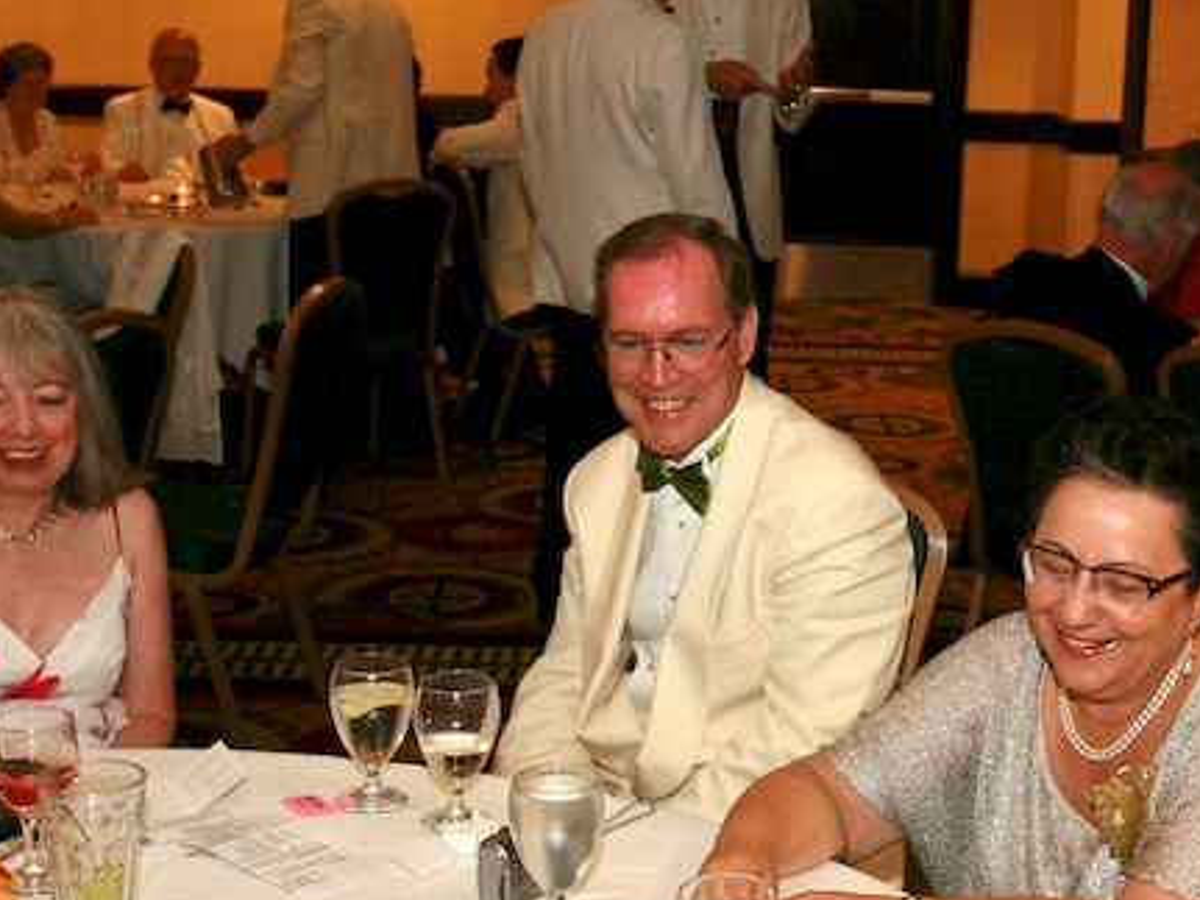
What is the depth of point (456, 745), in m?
2.18
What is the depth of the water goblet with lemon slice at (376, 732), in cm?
224.6
